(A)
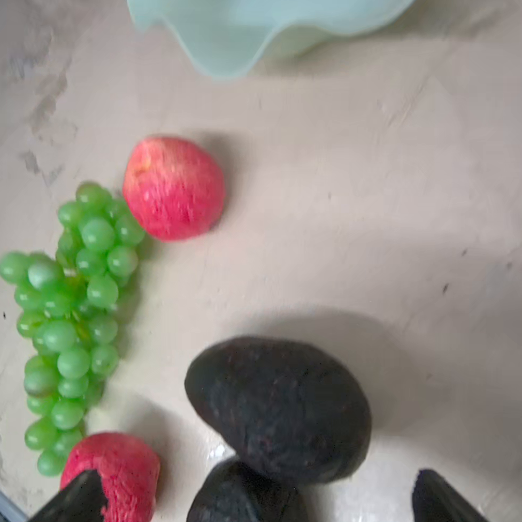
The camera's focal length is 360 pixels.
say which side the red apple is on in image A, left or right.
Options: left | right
left

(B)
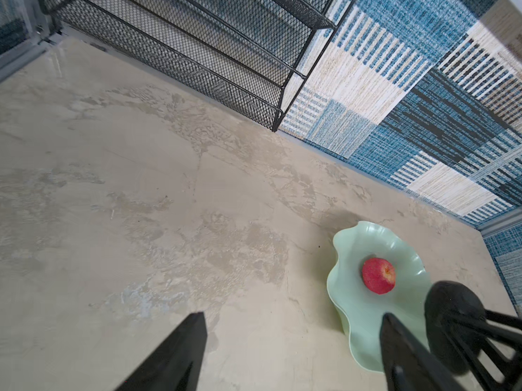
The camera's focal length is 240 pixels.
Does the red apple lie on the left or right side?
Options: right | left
right

